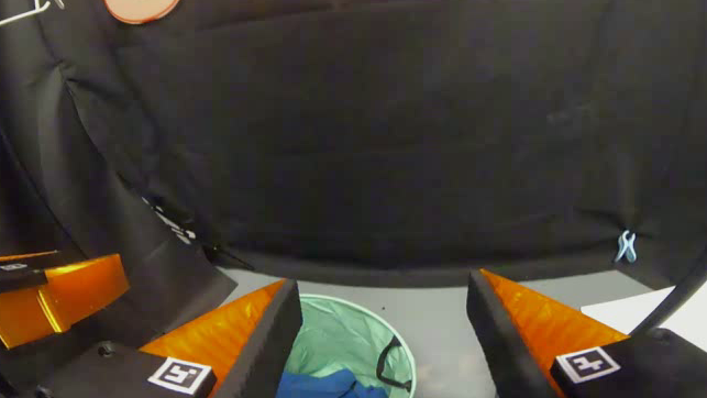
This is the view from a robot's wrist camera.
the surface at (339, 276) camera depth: 125cm.
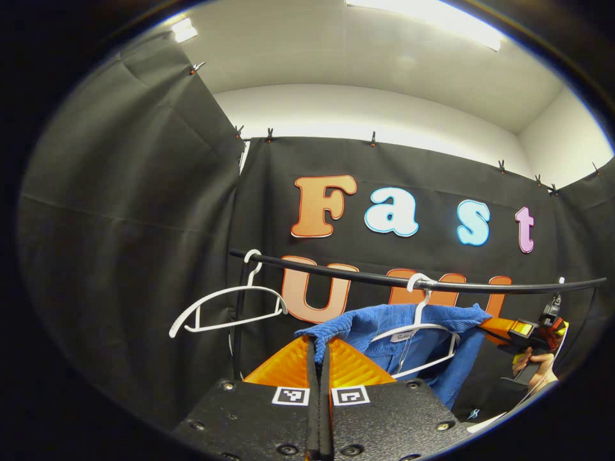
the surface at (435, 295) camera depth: 67cm.
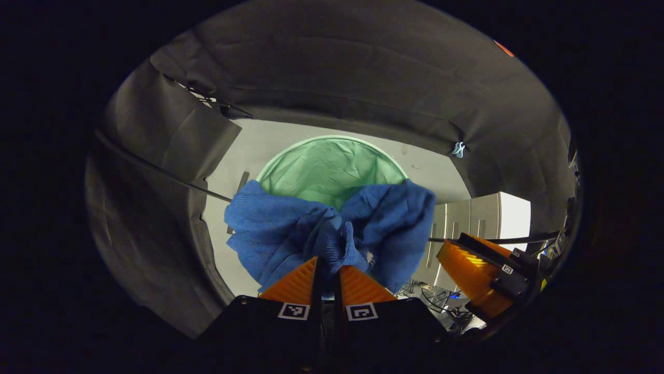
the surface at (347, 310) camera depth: 6cm.
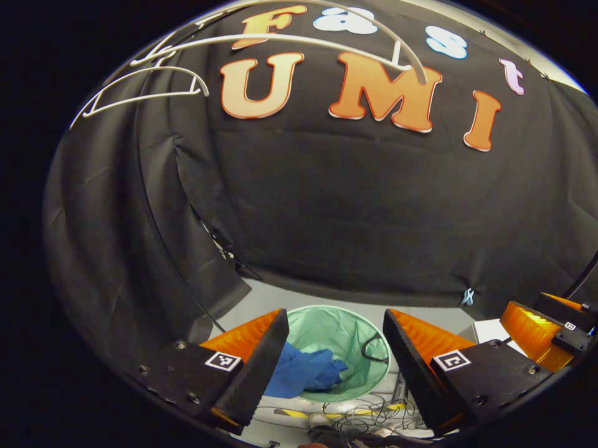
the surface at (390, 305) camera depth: 98cm.
